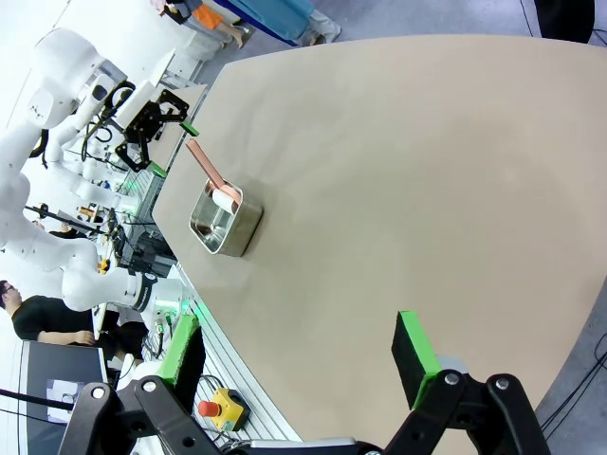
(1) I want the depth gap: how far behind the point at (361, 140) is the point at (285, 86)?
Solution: 23.3 cm
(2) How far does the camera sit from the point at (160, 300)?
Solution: 101.0 cm
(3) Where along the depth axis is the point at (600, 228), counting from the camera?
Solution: 23.3 cm
